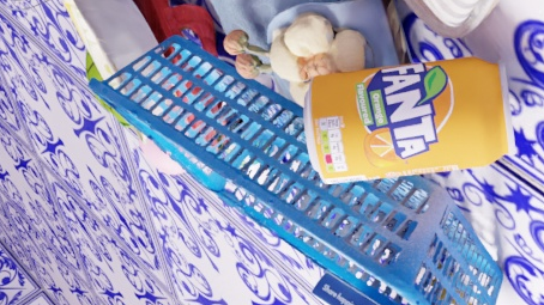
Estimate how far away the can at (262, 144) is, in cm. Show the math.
Opposite edges: (277, 104), (248, 178)
True size ~ 8.7 cm
Size in pixels = sqrt((277 - 248)**2 + (178 - 104)**2) = 79 px
Focal length ~ 1100 px
Distance = focal length * true size / size in pixels = 1100 * 8.7 / 79 = 121.1 cm
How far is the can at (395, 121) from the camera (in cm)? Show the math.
Opposite edges: (305, 133), (506, 108)
True size ~ 14.5 cm
Size in pixels = sqrt((506 - 305)**2 + (133 - 108)**2) = 203 px
Distance = focal length * true size / size in pixels = 1100 * 14.5 / 203 = 78.6 cm
